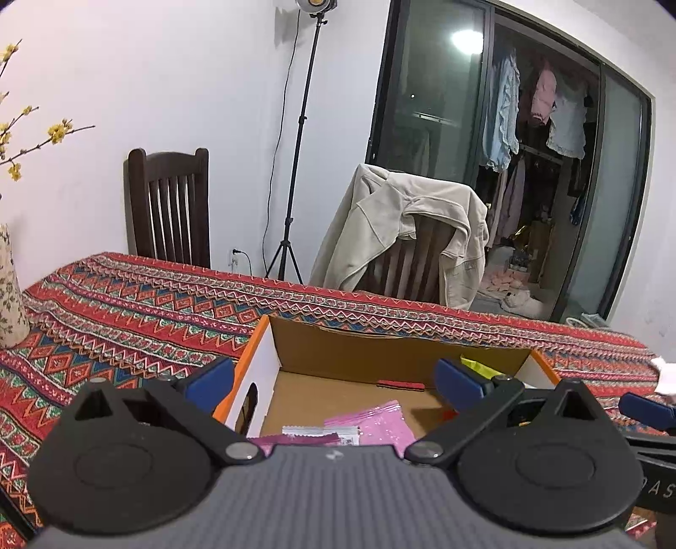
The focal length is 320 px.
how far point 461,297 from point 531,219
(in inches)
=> Looks like 116.4 inches.
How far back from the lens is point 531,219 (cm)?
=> Roughly 323.9 centimetres from the viewpoint.
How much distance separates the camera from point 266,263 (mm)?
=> 1815 millimetres.
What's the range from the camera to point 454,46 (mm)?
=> Depth: 1496 millimetres.
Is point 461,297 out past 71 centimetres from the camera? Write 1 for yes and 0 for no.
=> 1
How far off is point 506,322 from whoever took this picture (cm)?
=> Somewhere near 55.6 centimetres.
